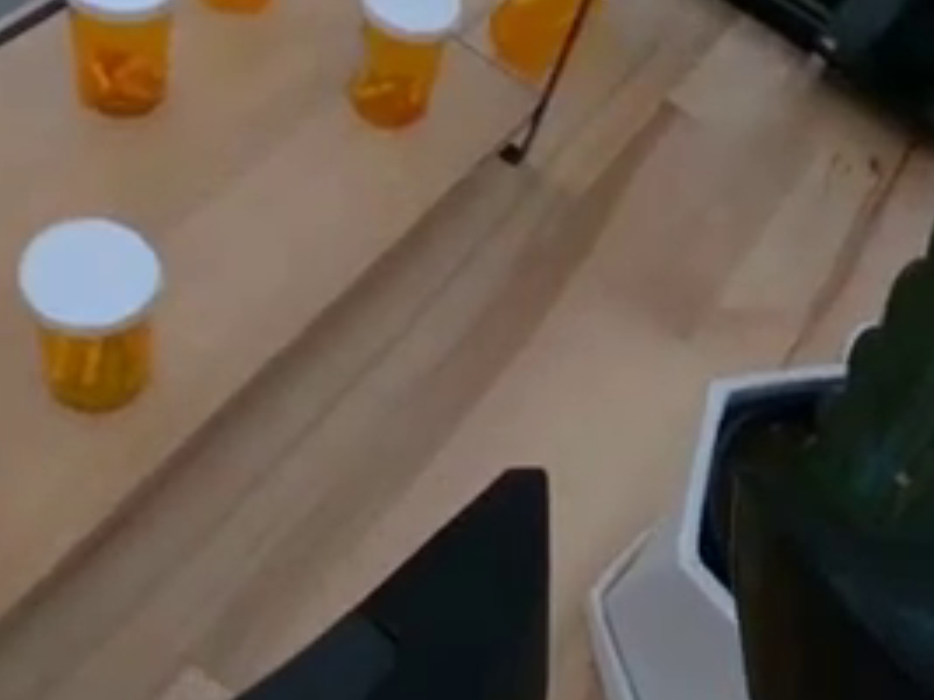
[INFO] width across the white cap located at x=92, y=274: 45 mm
